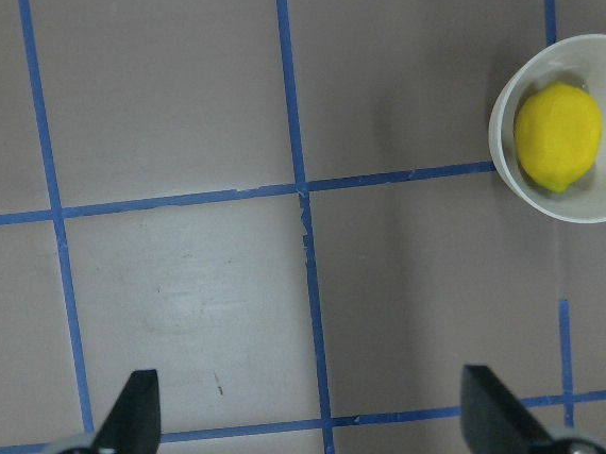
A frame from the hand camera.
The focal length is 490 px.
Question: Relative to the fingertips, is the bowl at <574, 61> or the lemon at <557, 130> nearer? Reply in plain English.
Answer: Between the bowl at <574, 61> and the lemon at <557, 130>, the closer to the fingers is the lemon.

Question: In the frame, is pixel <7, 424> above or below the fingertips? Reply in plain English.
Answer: Pixel <7, 424> appears below the fingertips in the frame.

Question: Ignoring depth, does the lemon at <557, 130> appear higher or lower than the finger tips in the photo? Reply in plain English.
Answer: In the photo, the lemon at <557, 130> appears higher than the finger tips.

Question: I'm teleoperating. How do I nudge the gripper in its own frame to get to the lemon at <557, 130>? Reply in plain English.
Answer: The TCP reaches the lemon at <557, 130> after a tool-frame translation of 225 mm right, 87 mm up and 260 mm forward.

